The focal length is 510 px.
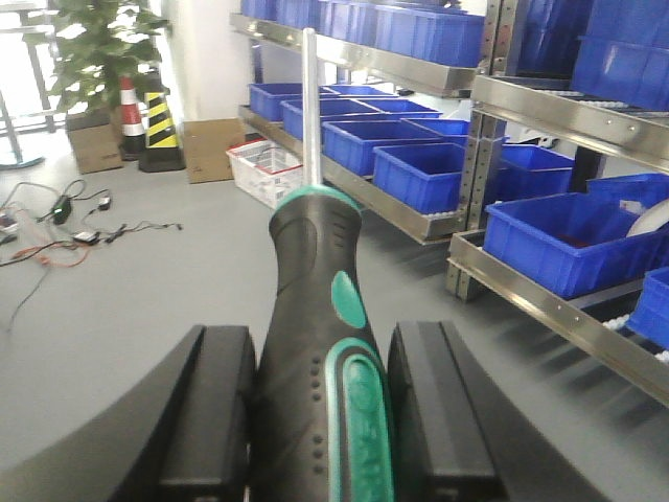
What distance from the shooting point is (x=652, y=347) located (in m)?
1.337

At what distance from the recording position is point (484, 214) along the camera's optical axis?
5.911 feet

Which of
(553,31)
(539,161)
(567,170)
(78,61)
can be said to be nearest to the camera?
(553,31)

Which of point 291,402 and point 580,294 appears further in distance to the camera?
point 580,294

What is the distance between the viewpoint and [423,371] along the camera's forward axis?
0.307 ft

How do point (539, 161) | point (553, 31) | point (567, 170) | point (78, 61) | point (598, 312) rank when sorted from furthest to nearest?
1. point (78, 61)
2. point (539, 161)
3. point (567, 170)
4. point (553, 31)
5. point (598, 312)

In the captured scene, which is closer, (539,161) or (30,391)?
(30,391)

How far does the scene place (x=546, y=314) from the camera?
4.825 feet

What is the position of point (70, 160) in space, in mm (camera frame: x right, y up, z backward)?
(-1641, 447, -3392)

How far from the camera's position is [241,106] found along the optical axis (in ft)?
10.620

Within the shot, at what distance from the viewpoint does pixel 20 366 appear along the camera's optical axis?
1.739m

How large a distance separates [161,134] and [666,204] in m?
2.634

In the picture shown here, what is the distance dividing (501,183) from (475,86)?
28.89 inches

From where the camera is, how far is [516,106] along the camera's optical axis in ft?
4.508

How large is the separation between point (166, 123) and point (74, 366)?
1802 mm

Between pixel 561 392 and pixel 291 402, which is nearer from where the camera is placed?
pixel 291 402

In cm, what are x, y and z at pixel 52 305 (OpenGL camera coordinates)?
(-105.0, -30.0, -202.8)

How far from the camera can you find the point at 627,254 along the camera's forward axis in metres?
1.517

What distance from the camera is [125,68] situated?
3.250 metres

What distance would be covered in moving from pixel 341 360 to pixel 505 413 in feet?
0.098

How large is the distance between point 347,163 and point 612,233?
1052mm

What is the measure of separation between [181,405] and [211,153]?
301.3 cm

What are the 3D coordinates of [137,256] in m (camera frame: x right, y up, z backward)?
(-0.833, -0.126, -2.339)
